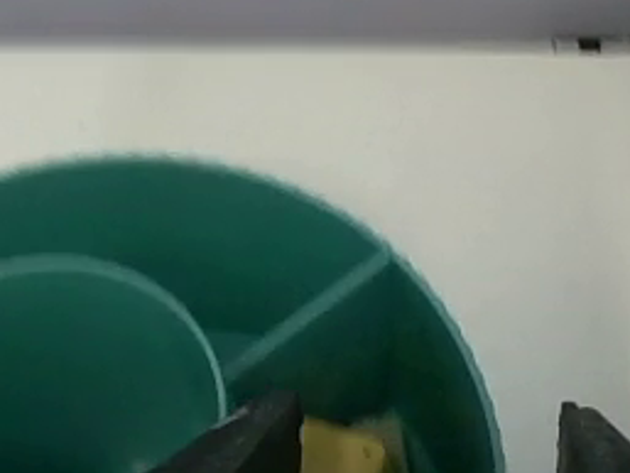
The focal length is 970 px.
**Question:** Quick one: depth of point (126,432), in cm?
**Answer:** 18.8cm

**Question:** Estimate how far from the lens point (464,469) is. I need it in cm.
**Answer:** 18.5cm

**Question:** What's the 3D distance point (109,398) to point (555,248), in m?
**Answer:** 0.165m

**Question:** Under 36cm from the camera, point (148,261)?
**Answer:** Yes

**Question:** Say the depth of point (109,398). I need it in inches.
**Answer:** 7.1in

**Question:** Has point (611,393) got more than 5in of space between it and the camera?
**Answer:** Yes

